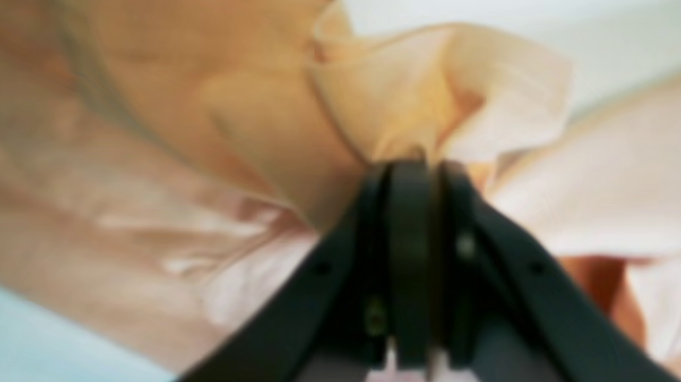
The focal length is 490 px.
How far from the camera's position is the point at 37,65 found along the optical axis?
186 mm

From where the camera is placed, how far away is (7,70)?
187 mm

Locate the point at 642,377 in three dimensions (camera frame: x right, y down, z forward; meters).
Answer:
(0.038, 0.023, 0.054)

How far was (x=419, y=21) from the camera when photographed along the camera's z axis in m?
0.182

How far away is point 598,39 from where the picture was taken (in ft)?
0.560

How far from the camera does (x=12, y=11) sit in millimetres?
188

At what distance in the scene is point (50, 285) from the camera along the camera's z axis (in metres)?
0.187

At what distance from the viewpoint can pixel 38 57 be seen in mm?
186

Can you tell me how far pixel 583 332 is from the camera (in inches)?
2.50

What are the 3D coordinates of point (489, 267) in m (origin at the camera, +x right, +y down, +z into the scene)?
(0.027, 0.014, 0.085)

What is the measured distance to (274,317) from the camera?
0.246ft
